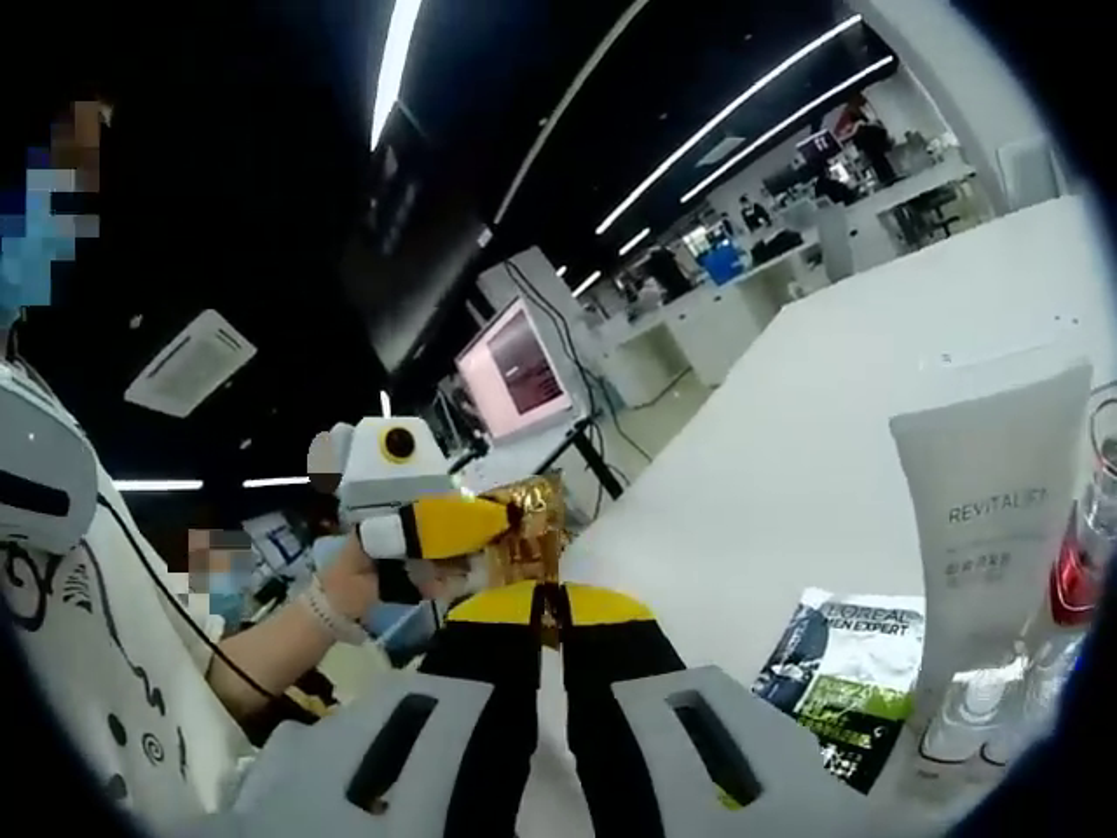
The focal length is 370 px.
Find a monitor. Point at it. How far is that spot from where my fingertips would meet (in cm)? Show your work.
Where the fingertips would meet: at (583, 571), depth ≈ 12.8 cm
Monitor: at (507, 367), depth ≈ 74.5 cm
Forward = object depth - fingertip depth = 74.5 - 12.8 = 61.7 cm
Right of the fingertips ≈ -10.4 cm
Down from the fingertips ≈ -16.4 cm
Total distance = √(forward² + right² + down²) = √(61.7² + (-10.4)² + (-16.4)²) = 64.7 cm
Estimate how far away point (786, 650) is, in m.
0.18
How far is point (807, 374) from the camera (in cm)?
49.3
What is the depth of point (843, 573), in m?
0.19
